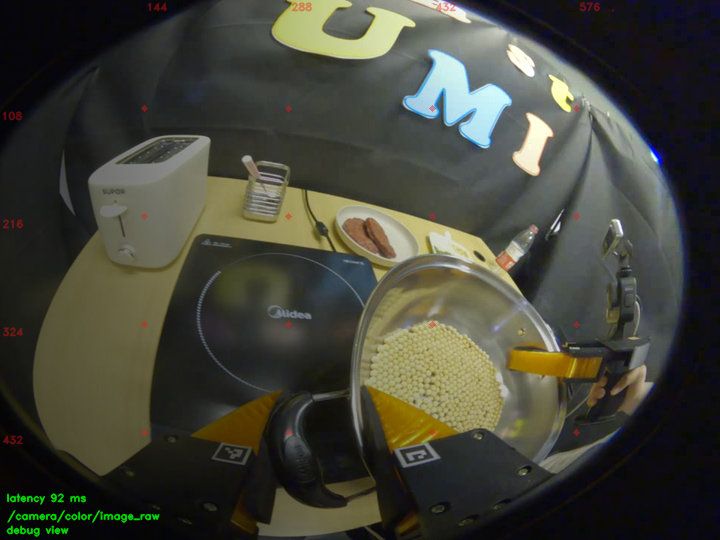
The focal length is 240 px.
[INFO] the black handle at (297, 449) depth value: 0.075m.
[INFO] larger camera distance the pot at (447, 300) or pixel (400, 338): The pot at (447, 300).
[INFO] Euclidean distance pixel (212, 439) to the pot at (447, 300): 0.263m.
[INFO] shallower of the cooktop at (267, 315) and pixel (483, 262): The cooktop at (267, 315).
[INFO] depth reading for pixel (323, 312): 0.302m.
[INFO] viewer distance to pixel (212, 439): 0.060m.
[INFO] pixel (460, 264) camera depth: 0.246m.
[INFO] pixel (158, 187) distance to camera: 0.183m.
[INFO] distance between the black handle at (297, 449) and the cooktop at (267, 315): 0.207m.
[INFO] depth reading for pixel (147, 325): 0.207m.
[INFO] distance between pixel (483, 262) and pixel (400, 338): 0.718m.
